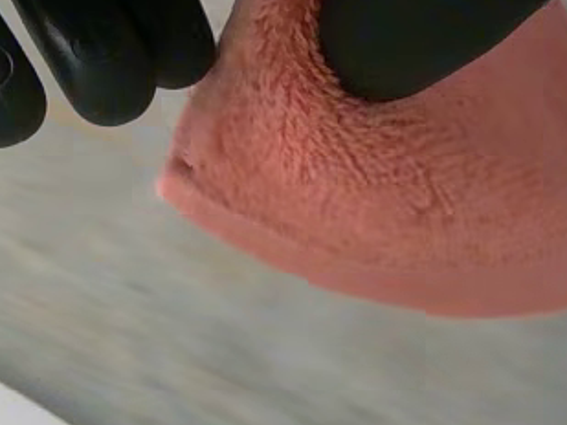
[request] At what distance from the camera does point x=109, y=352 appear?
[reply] Roughly 0.567 m.
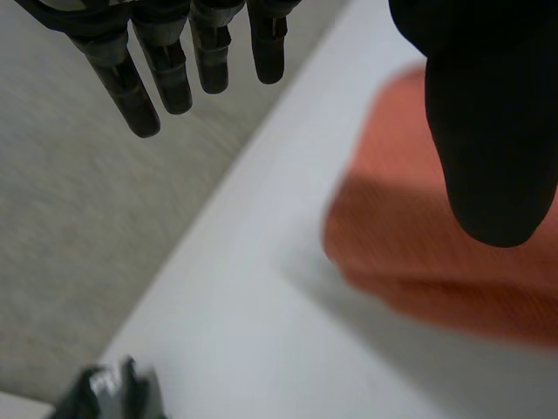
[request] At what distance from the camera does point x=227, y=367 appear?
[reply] Roughly 0.322 m.
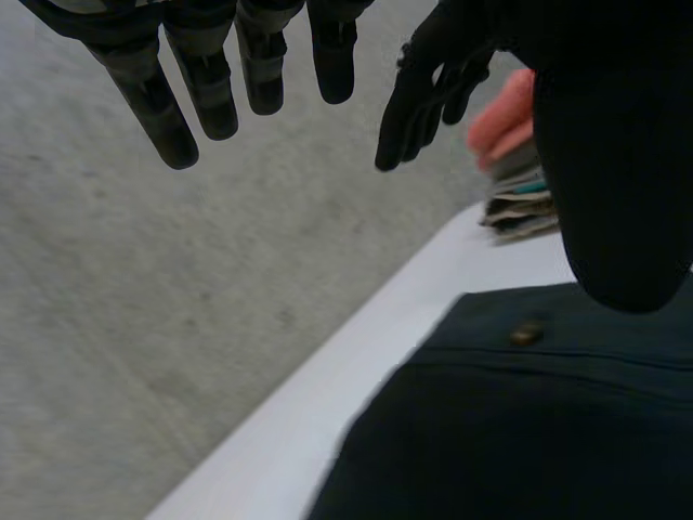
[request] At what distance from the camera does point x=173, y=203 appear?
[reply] Roughly 0.585 m.
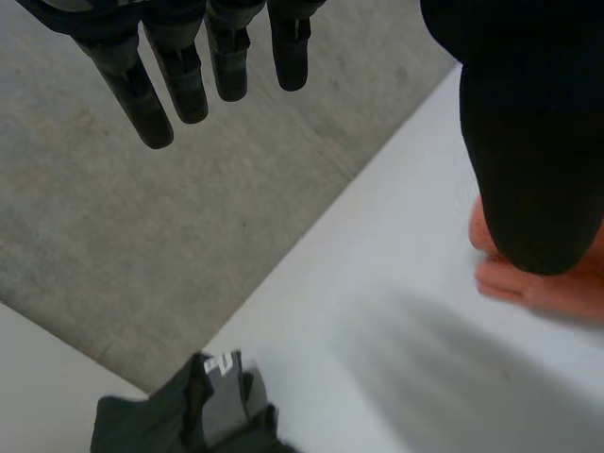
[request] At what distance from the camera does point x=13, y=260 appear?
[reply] Roughly 0.607 m.
